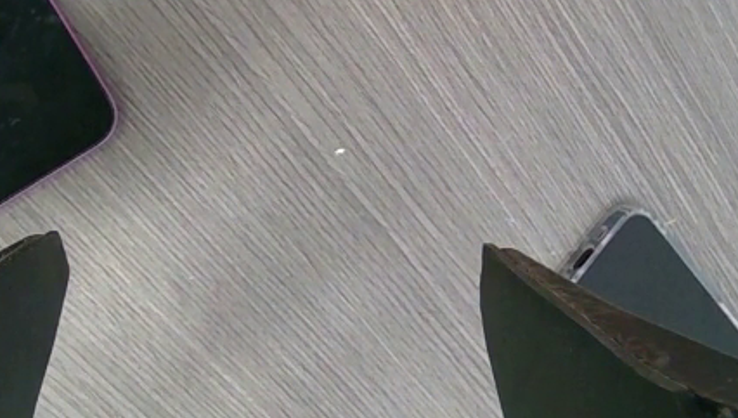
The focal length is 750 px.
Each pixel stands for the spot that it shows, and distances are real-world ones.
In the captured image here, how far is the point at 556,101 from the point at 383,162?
8.5 cm

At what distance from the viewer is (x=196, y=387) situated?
280 mm

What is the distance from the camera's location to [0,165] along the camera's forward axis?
0.23 m

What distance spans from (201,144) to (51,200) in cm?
5.5

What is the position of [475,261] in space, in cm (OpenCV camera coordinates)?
(4.4, 2.2, 32.6)

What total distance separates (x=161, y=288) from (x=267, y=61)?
0.09 meters

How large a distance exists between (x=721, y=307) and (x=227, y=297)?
0.826 feet

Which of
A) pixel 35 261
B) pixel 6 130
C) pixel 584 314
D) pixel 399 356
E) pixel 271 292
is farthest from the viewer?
pixel 399 356

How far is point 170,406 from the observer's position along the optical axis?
0.28m

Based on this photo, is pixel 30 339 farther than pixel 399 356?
No

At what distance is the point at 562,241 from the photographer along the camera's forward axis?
0.34 m

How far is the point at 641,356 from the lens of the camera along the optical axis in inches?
3.75

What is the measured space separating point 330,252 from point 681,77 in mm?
187

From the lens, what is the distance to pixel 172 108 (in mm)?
255

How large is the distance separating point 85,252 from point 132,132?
0.04 meters

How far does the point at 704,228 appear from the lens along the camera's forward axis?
383mm

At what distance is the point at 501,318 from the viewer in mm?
140

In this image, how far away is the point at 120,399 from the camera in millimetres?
267

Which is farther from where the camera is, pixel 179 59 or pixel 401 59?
pixel 401 59

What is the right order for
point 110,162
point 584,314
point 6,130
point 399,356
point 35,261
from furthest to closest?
point 399,356 → point 110,162 → point 6,130 → point 35,261 → point 584,314

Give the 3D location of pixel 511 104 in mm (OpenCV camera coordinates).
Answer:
(58, -44, 319)

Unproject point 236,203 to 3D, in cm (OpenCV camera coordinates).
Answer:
(-4.9, -0.2, 27.3)

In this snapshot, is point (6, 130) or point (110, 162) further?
point (110, 162)
